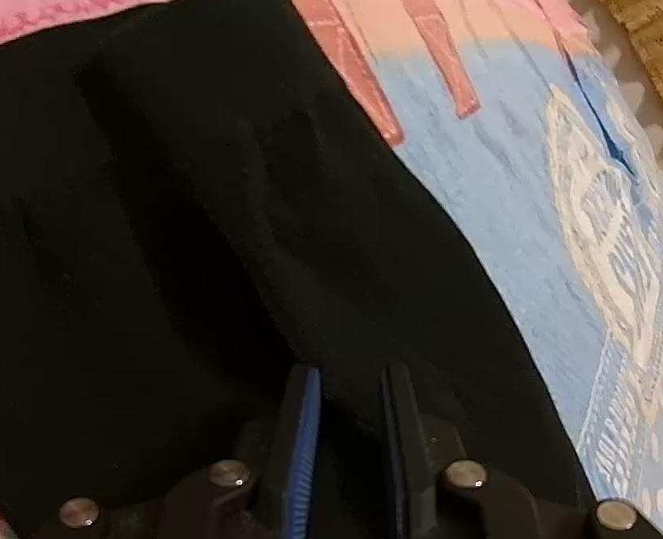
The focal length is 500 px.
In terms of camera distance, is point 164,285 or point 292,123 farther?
point 292,123

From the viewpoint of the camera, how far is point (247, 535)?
0.069 m

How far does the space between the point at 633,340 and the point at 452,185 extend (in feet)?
0.962

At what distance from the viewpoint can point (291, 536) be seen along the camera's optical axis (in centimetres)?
6.9

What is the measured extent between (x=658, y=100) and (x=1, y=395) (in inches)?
93.25

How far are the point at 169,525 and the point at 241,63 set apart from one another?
0.136m

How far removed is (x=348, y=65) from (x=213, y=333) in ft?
0.482

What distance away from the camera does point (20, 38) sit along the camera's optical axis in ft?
0.376

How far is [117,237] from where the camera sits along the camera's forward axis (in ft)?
0.395

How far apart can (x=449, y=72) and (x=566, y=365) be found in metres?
0.200

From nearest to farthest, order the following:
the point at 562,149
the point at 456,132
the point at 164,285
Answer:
the point at 164,285
the point at 456,132
the point at 562,149

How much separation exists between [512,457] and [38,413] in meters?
0.150

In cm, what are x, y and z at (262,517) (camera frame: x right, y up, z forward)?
(-1.1, -4.0, 7.2)

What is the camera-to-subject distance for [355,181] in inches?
6.29

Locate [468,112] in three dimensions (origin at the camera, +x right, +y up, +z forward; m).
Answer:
(0.085, 0.098, 0.287)

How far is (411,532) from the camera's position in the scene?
0.070 meters

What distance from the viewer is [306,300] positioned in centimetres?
14.0

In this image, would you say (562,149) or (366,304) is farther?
(562,149)

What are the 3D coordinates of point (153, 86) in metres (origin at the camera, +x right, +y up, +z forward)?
(-0.053, 0.053, 0.131)

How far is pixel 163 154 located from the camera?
0.423 ft

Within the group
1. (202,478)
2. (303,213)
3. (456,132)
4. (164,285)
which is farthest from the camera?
(456,132)

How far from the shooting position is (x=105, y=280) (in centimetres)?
11.5

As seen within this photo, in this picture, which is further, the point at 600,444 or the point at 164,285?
the point at 600,444
